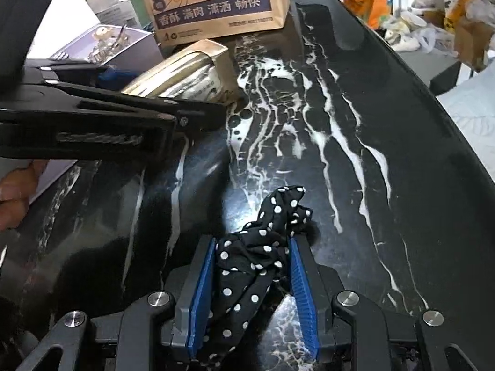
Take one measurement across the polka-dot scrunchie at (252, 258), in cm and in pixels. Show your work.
Real size ≈ 2.7 cm
Edge pixels: (216, 250), (269, 289)
Size in pixels = √((269 − 216)² + (289 − 250)²) = 66 px
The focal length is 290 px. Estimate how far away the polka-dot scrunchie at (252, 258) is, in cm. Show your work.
Distance from the camera = focal length × real size / size in pixels = 290 × 2.7 / 66 = 11.9 cm
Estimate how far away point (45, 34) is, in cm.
32.3
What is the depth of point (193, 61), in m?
0.18
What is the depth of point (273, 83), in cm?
22.4
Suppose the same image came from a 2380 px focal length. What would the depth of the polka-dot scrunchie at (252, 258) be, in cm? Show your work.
Distance from the camera = focal length × real size / size in pixels = 2380 × 2.7 / 66 = 97.4 cm
